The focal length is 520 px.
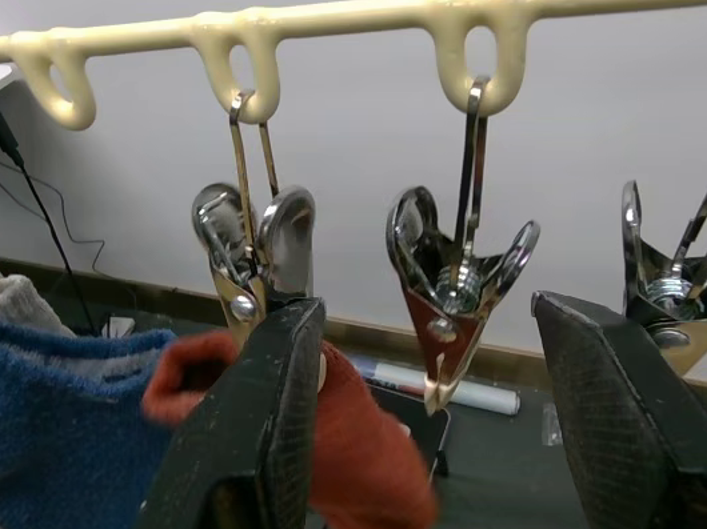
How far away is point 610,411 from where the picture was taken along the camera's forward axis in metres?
0.071

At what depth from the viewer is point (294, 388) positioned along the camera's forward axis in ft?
0.251

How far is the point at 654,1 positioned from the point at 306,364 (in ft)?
0.342

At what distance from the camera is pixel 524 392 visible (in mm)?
990

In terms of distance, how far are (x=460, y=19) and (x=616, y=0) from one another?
34 mm

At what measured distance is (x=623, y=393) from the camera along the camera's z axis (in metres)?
0.068

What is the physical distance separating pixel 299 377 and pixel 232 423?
0.049ft

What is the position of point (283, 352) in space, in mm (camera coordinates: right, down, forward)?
(-10, 13, 78)

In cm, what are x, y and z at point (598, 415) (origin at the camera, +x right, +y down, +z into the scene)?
(3.6, 2.2, 7.5)

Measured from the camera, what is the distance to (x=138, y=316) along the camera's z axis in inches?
49.73

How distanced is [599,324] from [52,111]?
0.164m

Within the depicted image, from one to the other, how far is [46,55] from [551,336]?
0.503 feet

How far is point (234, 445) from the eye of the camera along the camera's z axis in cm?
6.4

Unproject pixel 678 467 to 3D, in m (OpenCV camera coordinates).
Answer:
(0.037, 0.023, 0.057)

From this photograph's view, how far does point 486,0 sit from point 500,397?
0.927 m

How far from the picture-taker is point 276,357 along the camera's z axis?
0.077 meters

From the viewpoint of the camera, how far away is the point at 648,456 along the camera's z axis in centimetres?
6.2

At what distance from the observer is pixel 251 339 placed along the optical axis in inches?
3.32
